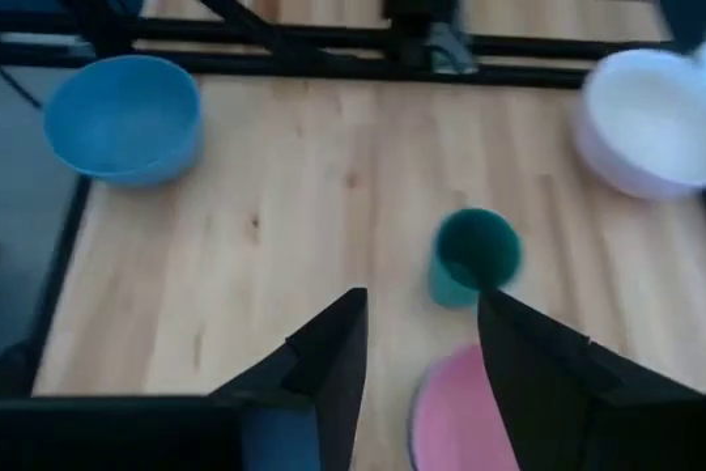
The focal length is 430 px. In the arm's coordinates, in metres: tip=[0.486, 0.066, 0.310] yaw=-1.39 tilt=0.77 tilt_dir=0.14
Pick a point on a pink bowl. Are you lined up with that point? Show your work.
Pink bowl: pixel (456, 408)
Going straight down, the gripper lands at: (387, 391)
Gap right in the image ≈ 0.058 m
Gap up in the image ≈ -0.016 m
Image right, in the arm's axes = (cos(yaw), sin(yaw)) = (cos(-1.39), sin(-1.39)) = (0.180, -0.984)
Image up, in the arm's axes = (-sin(yaw), cos(yaw)) = (0.984, 0.180)
Move = gap right × image right + gap up × image up = 0.058 × (0.180, -0.984) + (-0.016) × (0.984, 0.180) = (-0.005, -0.060) m
Goal = tip + move = (0.486, 0.066) + (-0.005, -0.060) = (0.481, 0.006) m
Distance to move = √((-0.005)² + (-0.060)²) = 0.060 m
Lined up (within 0.02 m)? 0.060 ≥ 0.02, so no
